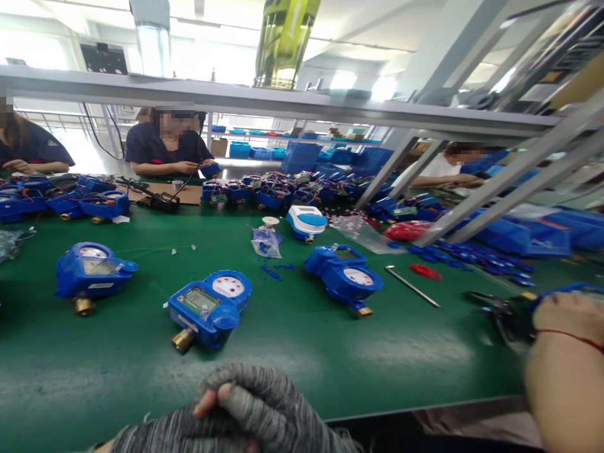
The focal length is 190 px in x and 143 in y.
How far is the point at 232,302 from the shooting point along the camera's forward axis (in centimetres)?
28.6

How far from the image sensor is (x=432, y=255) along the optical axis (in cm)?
88.5

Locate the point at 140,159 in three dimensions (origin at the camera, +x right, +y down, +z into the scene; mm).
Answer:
(-880, -520, 869)

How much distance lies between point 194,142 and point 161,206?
71.2 cm

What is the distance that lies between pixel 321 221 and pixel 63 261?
68.3 cm

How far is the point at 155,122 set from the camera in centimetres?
78.2

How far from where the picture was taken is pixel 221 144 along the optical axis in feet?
13.894

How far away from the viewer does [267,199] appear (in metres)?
0.831

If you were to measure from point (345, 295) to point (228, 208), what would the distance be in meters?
0.548

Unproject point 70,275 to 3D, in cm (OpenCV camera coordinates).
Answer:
(-38.8, 11.6, 22.0)

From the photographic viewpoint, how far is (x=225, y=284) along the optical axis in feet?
1.118

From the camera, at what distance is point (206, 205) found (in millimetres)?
736

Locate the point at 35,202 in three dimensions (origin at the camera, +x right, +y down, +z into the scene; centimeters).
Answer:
(-80.3, -10.2, 34.8)

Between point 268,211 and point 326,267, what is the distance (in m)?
0.446

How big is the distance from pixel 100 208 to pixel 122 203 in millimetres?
73

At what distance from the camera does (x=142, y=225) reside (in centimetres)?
55.0

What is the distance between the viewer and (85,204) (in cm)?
41.4
